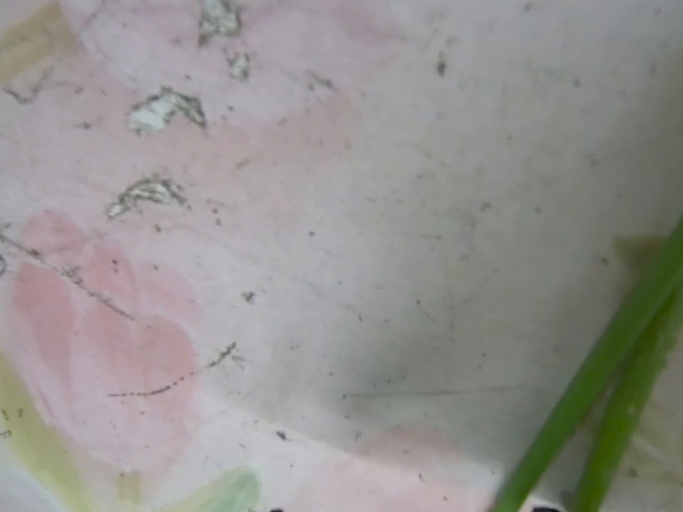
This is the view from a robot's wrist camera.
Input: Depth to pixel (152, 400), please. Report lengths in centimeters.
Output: 13.1
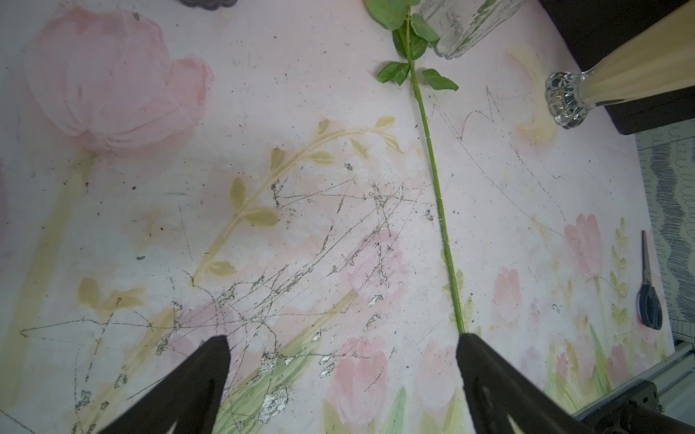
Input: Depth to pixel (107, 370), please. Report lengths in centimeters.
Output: 16.5
